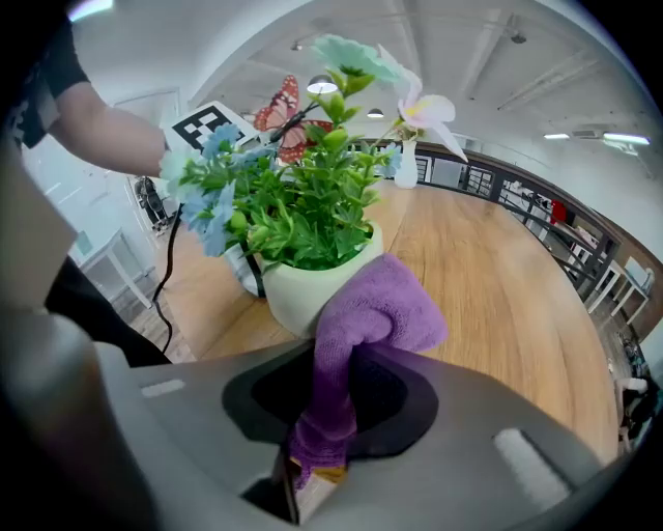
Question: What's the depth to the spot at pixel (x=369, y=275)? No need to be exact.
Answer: 4 inches

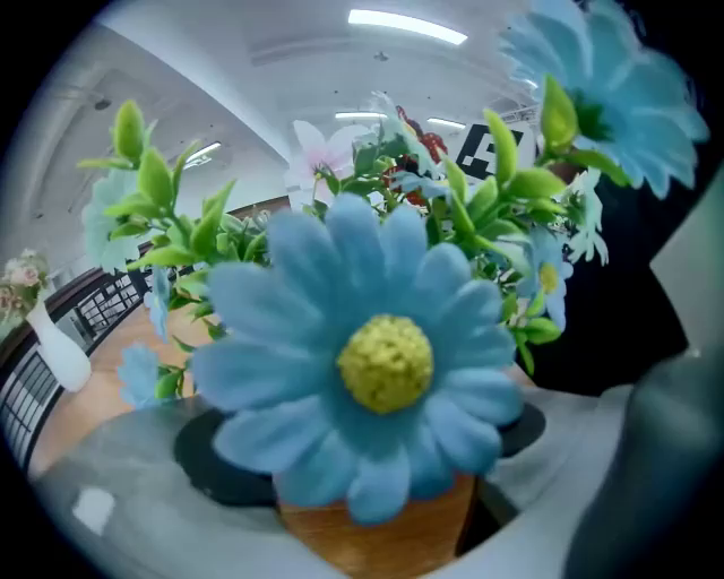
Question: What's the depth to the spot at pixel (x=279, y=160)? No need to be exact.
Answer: 112 inches

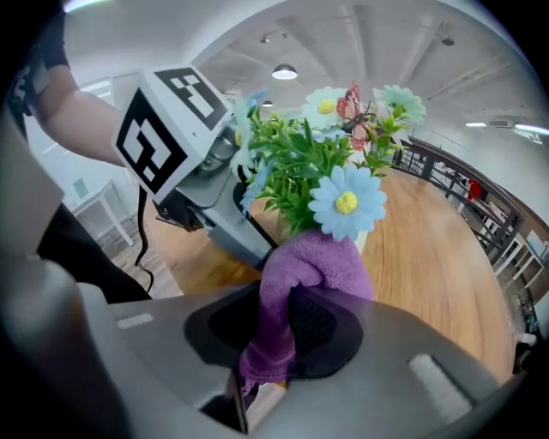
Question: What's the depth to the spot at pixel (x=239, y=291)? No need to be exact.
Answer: 3 inches

